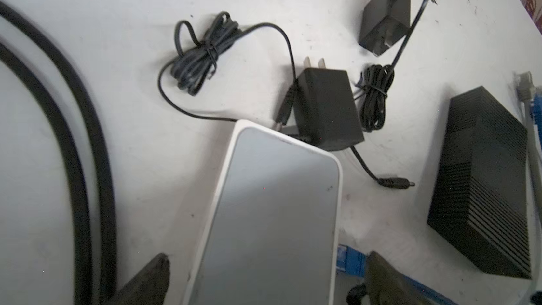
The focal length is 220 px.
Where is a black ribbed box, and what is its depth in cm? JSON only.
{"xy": [476, 215], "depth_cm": 15.3}
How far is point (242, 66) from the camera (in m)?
0.155
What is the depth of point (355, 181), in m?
0.160
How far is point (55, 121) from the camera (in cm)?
10.4
